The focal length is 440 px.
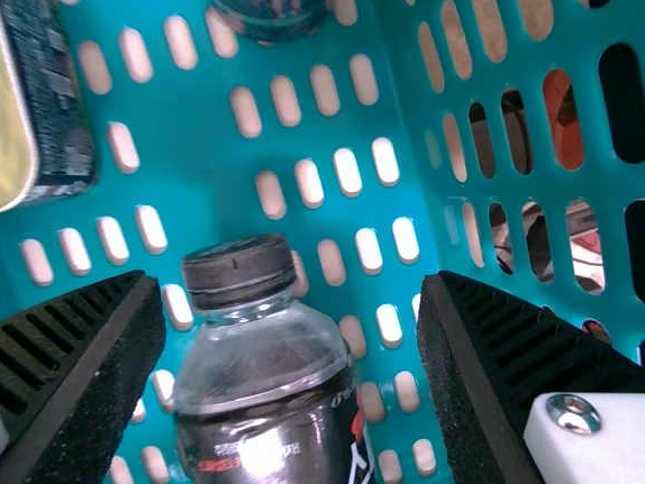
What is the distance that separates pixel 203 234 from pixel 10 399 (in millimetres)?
128

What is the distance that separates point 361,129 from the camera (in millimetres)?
197

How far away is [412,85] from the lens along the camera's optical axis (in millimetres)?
180

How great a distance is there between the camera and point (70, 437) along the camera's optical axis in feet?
0.24

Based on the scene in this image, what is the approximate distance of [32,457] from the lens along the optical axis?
6.3 cm

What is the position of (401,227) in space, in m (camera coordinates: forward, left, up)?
(0.204, -0.037, 0.007)

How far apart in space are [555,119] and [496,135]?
25mm

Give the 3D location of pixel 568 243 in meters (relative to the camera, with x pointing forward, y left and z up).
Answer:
(0.122, -0.068, 0.000)

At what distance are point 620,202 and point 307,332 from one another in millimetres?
99

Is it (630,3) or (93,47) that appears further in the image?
(93,47)

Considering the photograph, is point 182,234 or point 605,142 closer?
point 605,142

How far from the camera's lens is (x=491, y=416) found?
72 mm

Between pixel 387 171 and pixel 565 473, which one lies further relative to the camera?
pixel 387 171

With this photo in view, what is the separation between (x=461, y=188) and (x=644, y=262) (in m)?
0.08

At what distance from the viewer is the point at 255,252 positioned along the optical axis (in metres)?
0.15

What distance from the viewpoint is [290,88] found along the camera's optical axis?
0.19 metres

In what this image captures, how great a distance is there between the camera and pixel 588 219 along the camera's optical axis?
112 mm
